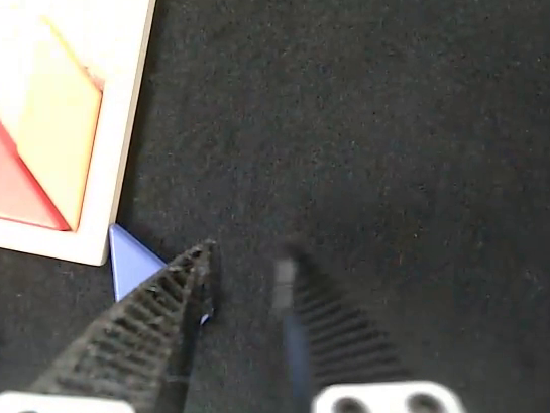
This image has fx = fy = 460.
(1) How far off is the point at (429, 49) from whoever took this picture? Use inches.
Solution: 6.9 inches.
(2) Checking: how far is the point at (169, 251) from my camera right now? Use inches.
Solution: 6.6 inches.
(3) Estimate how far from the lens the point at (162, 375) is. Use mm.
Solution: 84 millimeters.
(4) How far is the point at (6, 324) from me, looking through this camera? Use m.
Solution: 0.165 meters.
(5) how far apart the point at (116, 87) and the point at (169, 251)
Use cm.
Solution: 6.2 centimeters.
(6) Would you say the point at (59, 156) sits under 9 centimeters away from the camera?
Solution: Nope.
